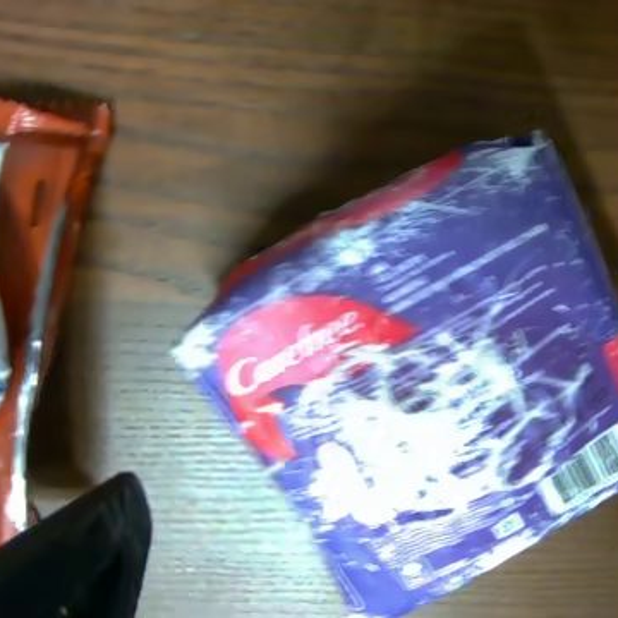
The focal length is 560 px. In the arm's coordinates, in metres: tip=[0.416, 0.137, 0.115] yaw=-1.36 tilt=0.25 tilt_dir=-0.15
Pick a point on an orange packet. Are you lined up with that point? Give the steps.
Orange packet: pixel (19, 153)
Going straight down, the gripper lands at: (370, 388)
Error right in the image ≈ -0.108 m
Error up in the image ≈ 0.066 m
Image right, in the arm's axes = (cos(yaw), sin(yaw)) = (cos(-1.36), sin(-1.36)) = (0.209, -0.978)
Image up, in the arm's axes = (-sin(yaw), cos(yaw)) = (0.978, 0.209)
Move = error right × image right + error up × image up = -0.108 × (0.209, -0.978) + 0.066 × (0.978, 0.209) = (0.042, 0.119) m
New position = tip + move = (0.416, 0.137) + (0.042, 0.119) = (0.458, 0.256) m
Length of the move = √(0.042² + 0.119²) = 0.126 m
Lined up (within 0.02 m)? 0.126 ≥ 0.02, so no
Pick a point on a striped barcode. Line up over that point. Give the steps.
Striped barcode: pixel (610, 457)
Going straight down, the gripper lands at: (370, 388)
Error right in the image ≈ 0.072 m
Error up in the image ≈ -0.025 m
Image right, in the arm's axes = (cos(yaw), sin(yaw)) = (cos(-1.36), sin(-1.36)) = (0.209, -0.978)
Image up, in the arm's axes = (-sin(yaw), cos(yaw)) = (0.978, 0.209)
Move = error right × image right + error up × image up = 0.072 × (0.209, -0.978) + (-0.025) × (0.978, 0.209) = (-0.009, -0.076) m
New position = tip + move = (0.416, 0.137) + (-0.009, -0.076) = (0.407, 0.061) m
Length of the move = √((-0.009)² + (-0.076)²) = 0.077 m
Already lined up (within 0.02 m)? 0.077 ≥ 0.02, so no
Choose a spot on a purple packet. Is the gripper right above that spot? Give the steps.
Purple packet: pixel (412, 352)
Going straight down, the gripper lands at: (370, 388)
Error right in the image ≈ 0.011 m
Error up in the image ≈ 0.010 m
Image right, in the arm's axes = (cos(yaw), sin(yaw)) = (cos(-1.36), sin(-1.36)) = (0.209, -0.978)
Image up, in the arm's axes = (-sin(yaw), cos(yaw)) = (0.978, 0.209)
Move = error right × image right + error up × image up = 0.011 × (0.209, -0.978) + 0.010 × (0.978, 0.209) = (0.012, -0.009) m
New position = tip + move = (0.416, 0.137) + (0.012, -0.009) = (0.428, 0.128) m
Length of the move = √(0.012² + (-0.009)²) = 0.015 m
Lined up (within 0.02 m)? 0.015 < 0.02, so yes
